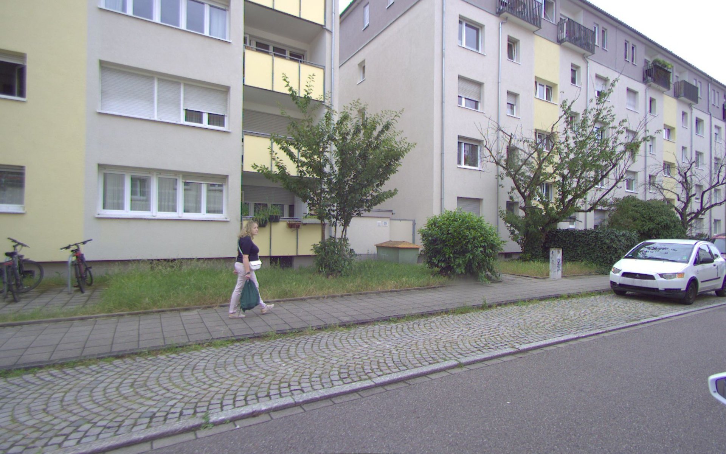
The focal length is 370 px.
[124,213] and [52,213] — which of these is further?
[124,213]

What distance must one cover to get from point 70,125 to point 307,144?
6.49m

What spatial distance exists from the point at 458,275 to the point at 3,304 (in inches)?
407

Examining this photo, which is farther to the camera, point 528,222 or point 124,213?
point 528,222

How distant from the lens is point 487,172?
18.5 metres

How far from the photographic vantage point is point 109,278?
930 centimetres

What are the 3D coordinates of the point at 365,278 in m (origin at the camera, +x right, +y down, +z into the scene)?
(-0.01, 1.20, 9.57)

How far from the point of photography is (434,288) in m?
9.43

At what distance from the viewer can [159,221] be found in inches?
436

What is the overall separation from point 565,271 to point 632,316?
6397 mm

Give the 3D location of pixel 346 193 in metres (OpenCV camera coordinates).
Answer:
(-0.51, -0.93, 10.11)

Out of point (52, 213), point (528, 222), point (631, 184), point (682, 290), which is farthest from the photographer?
point (631, 184)

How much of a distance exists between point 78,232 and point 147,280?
11.8 ft

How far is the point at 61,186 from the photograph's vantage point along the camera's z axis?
388 inches

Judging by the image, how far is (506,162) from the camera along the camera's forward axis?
693 inches

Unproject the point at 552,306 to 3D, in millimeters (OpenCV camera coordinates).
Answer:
(3967, 1572, 7919)

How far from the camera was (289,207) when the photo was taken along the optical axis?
50.7ft

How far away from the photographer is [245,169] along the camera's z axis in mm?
12581

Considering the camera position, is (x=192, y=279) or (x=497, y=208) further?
(x=497, y=208)

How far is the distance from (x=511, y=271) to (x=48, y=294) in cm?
1283

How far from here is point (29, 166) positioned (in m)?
9.55

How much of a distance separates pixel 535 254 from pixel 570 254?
4.36 feet

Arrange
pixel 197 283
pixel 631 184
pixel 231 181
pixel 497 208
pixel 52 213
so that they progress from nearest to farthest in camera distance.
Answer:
pixel 197 283 → pixel 52 213 → pixel 231 181 → pixel 497 208 → pixel 631 184
